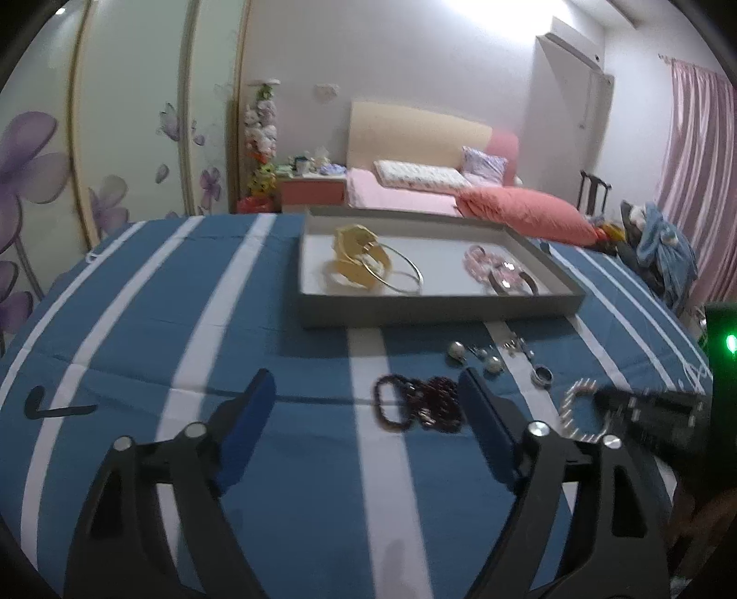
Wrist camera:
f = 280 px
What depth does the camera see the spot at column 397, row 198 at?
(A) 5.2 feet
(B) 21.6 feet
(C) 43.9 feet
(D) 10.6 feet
A

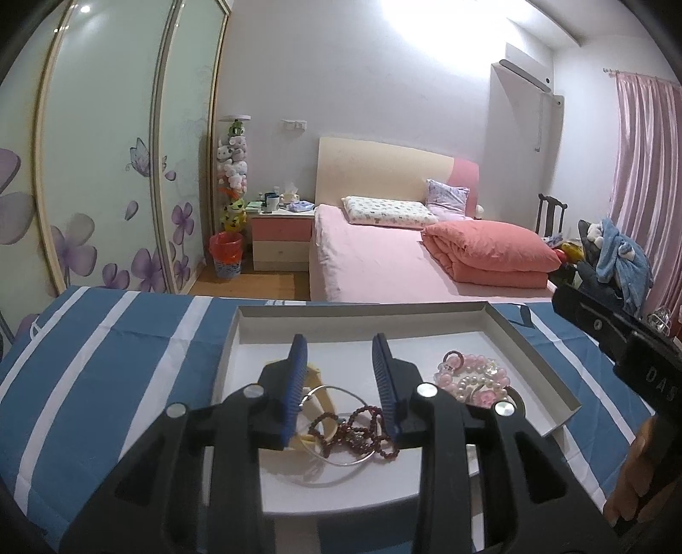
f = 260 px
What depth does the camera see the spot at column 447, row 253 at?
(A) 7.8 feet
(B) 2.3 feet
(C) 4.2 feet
C

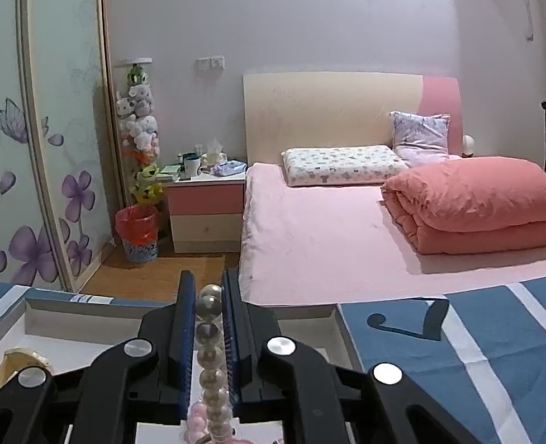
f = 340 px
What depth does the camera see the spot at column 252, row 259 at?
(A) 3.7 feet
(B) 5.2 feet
A

